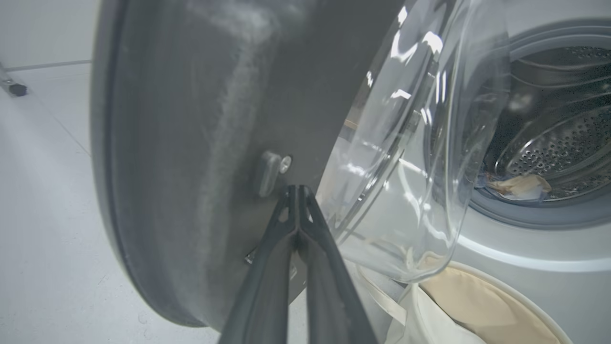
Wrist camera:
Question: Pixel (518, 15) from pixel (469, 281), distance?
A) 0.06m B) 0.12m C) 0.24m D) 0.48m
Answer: D

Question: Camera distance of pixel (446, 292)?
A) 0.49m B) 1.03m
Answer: A

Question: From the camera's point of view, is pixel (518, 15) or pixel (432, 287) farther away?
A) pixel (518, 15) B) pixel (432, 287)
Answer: B

